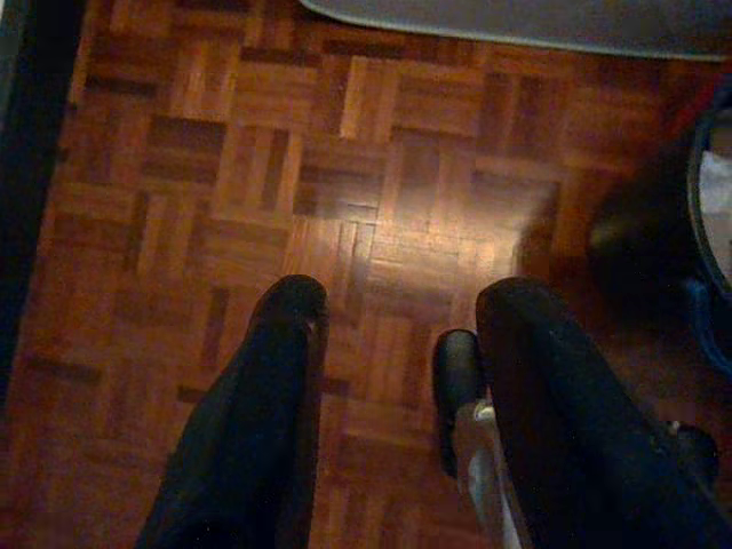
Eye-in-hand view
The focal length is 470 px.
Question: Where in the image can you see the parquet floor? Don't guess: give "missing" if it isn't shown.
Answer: (344,170)

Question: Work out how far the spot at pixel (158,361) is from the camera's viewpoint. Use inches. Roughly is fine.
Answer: 26 inches.

